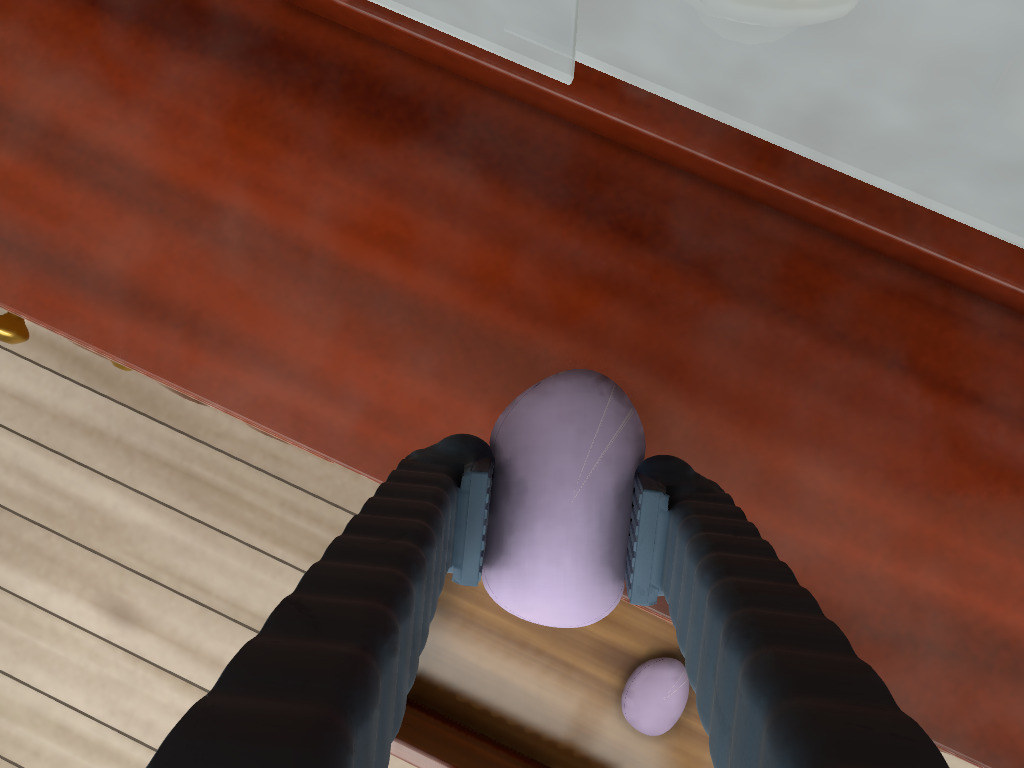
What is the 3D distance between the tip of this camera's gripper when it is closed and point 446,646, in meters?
0.726

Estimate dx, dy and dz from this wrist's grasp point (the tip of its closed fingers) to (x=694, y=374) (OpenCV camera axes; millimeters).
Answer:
(70, -51, 100)

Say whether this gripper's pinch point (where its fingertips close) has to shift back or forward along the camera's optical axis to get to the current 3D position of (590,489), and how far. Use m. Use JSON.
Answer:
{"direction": "back", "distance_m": 0.021}

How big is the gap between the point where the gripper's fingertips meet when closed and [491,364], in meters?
0.122

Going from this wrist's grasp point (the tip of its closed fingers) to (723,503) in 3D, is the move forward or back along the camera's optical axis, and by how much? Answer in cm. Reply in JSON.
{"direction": "back", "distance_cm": 3.0}

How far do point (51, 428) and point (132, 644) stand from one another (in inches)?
11.79

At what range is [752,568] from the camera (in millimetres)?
194

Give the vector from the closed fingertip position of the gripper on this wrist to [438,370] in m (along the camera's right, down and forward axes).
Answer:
(-0.052, -0.053, 0.105)

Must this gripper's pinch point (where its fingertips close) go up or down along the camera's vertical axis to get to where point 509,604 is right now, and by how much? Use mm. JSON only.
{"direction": "down", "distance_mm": 29}

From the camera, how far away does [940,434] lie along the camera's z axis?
1.288 feet

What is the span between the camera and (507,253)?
1.341ft

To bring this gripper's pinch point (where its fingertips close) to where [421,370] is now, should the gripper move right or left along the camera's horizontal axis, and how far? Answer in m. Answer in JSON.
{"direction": "left", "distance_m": 0.061}

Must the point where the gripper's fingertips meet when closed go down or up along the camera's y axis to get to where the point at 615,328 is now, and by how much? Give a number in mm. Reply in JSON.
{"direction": "up", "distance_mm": 74}

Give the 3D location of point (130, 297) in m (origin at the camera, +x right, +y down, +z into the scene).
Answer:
(-0.189, -0.043, 0.413)

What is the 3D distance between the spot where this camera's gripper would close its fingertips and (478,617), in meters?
0.713

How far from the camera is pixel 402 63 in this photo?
0.421 meters

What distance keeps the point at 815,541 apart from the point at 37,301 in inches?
15.56

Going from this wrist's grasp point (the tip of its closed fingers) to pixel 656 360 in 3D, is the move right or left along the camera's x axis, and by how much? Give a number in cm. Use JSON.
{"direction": "right", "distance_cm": 5.3}

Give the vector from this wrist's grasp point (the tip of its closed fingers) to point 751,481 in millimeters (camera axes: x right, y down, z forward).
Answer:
(96, -1, 94)

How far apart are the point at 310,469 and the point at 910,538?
817 mm
